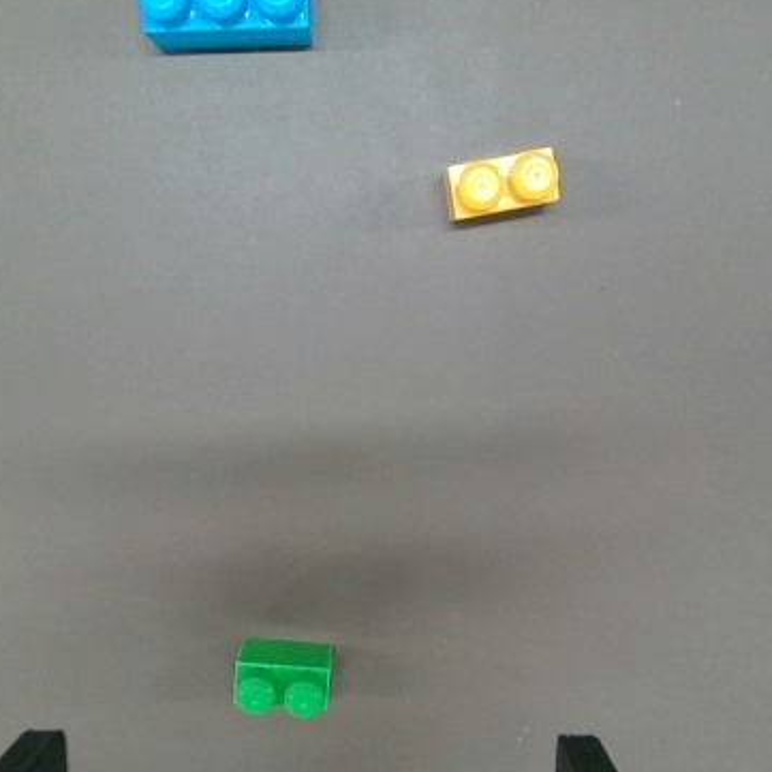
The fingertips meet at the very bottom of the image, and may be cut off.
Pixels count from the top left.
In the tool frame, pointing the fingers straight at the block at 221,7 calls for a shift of 7.1 centimetres to the left and 27.4 centimetres up.
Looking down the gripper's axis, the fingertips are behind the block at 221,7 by 31.5 centimetres.
